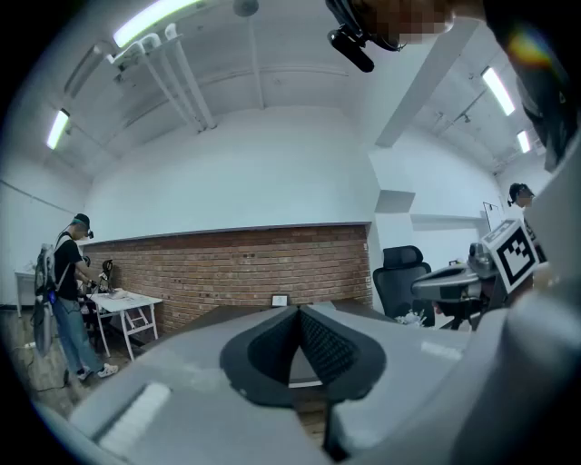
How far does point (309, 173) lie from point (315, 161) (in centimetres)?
17.2

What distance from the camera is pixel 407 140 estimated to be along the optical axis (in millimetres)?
1149

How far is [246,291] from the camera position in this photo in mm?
1080

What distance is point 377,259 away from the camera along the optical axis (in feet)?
3.380

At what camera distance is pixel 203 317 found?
0.740m

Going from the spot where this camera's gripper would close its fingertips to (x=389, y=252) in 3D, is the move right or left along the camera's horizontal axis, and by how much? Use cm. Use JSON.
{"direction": "right", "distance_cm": 71.3}

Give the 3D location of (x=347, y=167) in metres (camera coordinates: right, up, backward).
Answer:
(0.531, 0.645, -1.204)

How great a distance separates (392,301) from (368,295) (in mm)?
325

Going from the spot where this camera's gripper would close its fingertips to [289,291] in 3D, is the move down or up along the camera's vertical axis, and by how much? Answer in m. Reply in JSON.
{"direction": "down", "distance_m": 0.423}

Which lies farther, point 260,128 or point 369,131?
point 260,128

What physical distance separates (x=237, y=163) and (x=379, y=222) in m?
1.407

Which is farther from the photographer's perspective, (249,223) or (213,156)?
(213,156)

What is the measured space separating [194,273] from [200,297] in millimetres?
225

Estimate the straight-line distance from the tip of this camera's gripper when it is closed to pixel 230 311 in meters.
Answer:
1.057

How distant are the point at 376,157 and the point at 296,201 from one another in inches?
32.24

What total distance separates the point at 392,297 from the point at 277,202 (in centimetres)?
112.1

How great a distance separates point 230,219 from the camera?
1.075m

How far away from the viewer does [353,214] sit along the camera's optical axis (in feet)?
3.603

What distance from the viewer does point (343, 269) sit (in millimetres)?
1131

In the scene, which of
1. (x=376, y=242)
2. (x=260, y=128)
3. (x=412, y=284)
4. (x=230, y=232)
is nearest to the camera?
(x=412, y=284)

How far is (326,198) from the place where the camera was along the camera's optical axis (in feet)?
3.688

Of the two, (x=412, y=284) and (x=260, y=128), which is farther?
(x=260, y=128)

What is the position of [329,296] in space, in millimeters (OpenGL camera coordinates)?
(317, -531, -1078)

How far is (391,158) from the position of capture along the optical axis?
1013mm

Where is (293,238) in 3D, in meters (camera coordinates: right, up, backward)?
(0.010, -0.040, -1.188)

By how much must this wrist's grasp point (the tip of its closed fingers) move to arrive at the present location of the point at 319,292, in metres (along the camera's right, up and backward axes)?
(0.215, -0.443, -0.975)

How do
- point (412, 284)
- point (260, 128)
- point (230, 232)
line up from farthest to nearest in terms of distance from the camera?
point (260, 128) → point (230, 232) → point (412, 284)
